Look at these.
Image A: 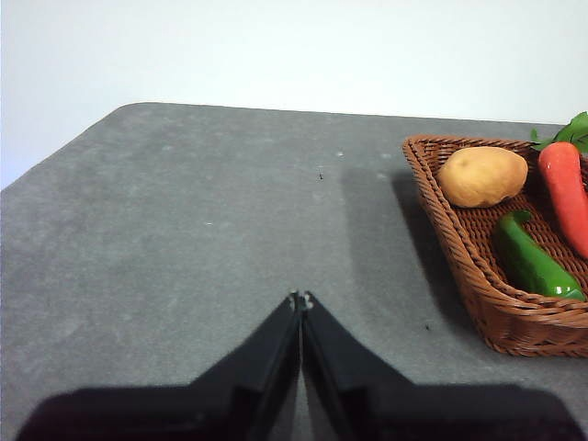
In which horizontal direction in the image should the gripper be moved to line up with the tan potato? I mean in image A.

right

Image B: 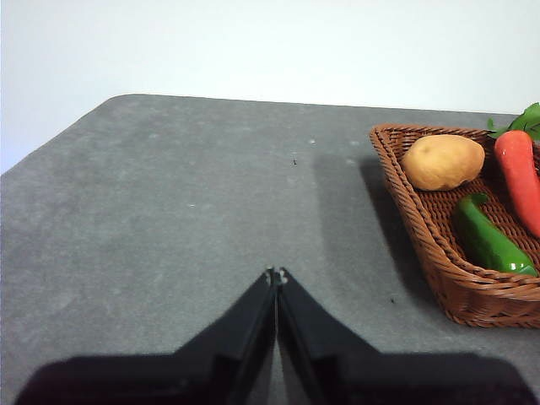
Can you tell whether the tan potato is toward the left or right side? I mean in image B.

right

